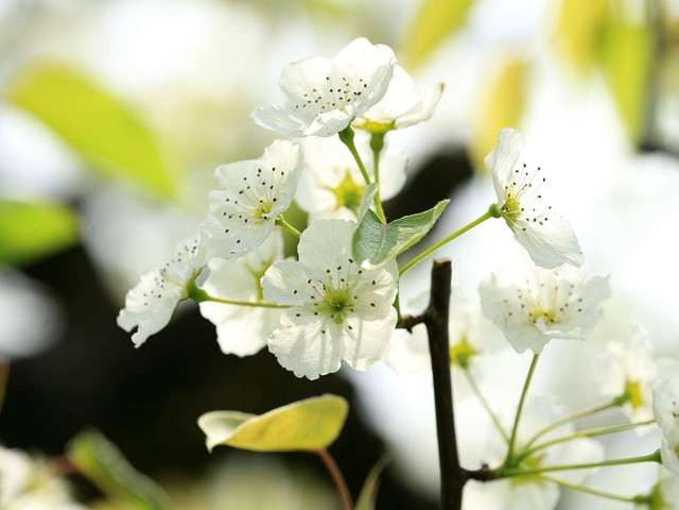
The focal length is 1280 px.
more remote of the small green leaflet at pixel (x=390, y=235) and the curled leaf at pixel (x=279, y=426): The curled leaf
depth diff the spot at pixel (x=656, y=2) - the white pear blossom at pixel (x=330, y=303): 13 cm
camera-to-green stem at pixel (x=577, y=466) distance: 27 cm
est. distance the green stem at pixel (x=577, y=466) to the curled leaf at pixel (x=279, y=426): 6 cm
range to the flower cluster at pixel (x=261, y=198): 27 cm
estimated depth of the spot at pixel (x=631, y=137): 40 cm
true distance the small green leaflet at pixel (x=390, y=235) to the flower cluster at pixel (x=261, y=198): 5 cm
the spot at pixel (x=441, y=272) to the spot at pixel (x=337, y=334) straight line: 3 cm
